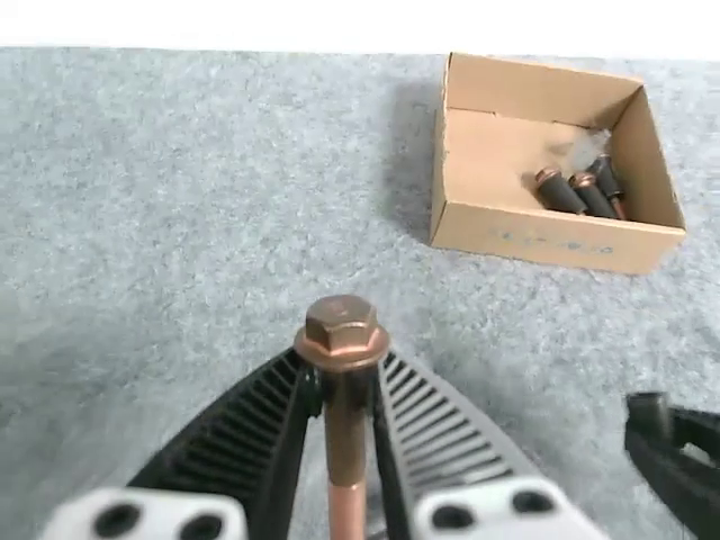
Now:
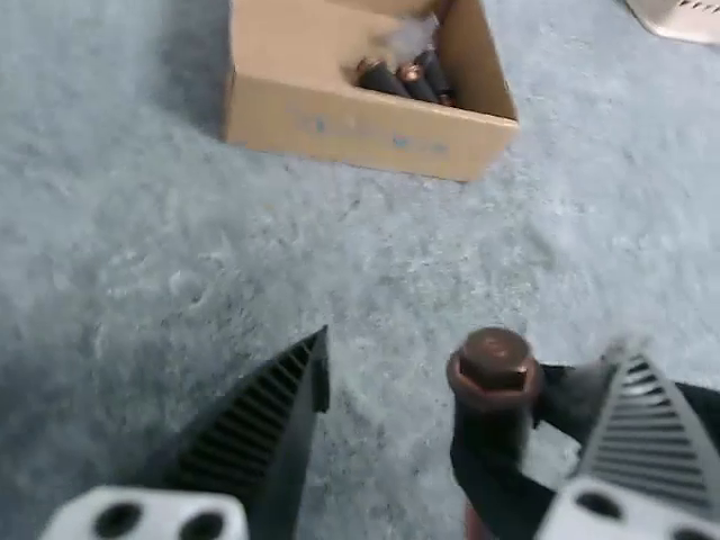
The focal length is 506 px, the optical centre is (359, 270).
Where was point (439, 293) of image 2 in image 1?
[607, 375]
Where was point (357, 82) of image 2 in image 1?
[535, 190]
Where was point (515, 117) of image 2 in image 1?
[682, 225]
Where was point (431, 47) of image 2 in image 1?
[603, 155]
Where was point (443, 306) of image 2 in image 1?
[611, 388]
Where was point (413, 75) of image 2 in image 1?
[586, 183]
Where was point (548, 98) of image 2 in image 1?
out of view
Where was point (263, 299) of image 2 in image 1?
[460, 372]
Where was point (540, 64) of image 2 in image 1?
[714, 158]
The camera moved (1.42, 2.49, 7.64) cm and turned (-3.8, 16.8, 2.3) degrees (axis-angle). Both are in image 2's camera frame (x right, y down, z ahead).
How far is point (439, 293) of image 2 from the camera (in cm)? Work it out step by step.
Match in image 1: (607, 375)
Lens distortion: small
With the camera's turn undone = (607, 375) rotated by (3.8, -16.8, -2.3) degrees = (443, 326)
Disparity in y = 326 - 293 = 33 px
Pixels from centre = 326 - 270 = 56 px
Depth = (focal length · move down - pixels from centre · move ahead) / disparity = (506 · 2.49 - 56 · 7.64) / 33 = (1259.94 - 427.84) / 33 = 832.1 / 33 = 25.2 cm
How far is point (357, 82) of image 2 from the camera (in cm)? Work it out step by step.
Match in image 1: (535, 190)
Lens distortion: small
With the camera's turn undone = (535, 190) rotated by (3.8, -16.8, -2.3) degrees = (377, 156)
Disparity in y = 156 - 82 = 74 px
Pixels from centre = 156 - 270 = -114 px
Depth = (focal length · move down - pixels from centre · move ahead) / disparity = (506 · 2.49 - (-114) · 7.64) / 74 = (1259.94 - (-870.96)) / 74 = 2130.9 / 74 = 28.8 cm
